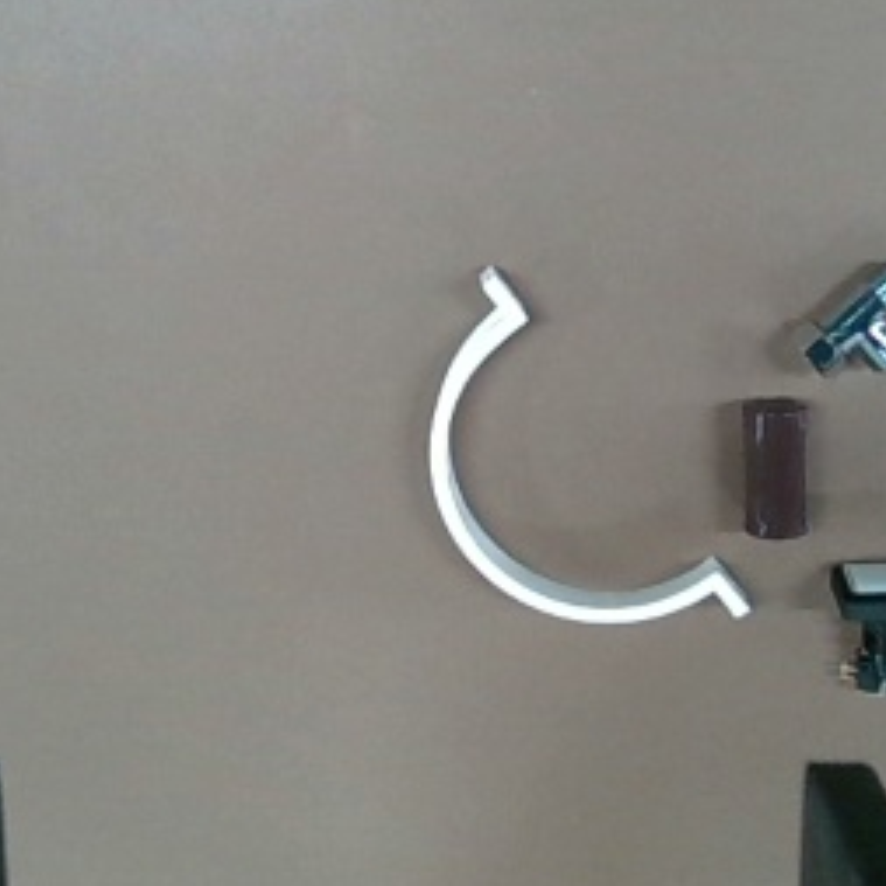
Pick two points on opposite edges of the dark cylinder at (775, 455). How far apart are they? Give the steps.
Actual size ≈ 6.3 cm
Edge pixels: (775, 400), (775, 537)
Size in pixels = 537 - 400 = 137 px
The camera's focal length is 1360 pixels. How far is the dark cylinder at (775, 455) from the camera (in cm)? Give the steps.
Depth = focal length × actual size / size in pixels = 1360 × 6.3 / 137 = 62.5 cm
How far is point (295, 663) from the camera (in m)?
0.674
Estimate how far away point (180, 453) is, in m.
0.658
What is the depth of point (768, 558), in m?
0.650
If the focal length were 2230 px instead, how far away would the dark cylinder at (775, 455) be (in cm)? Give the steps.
Depth = focal length × actual size / size in pixels = 2230 × 6.3 / 137 = 102.5 cm
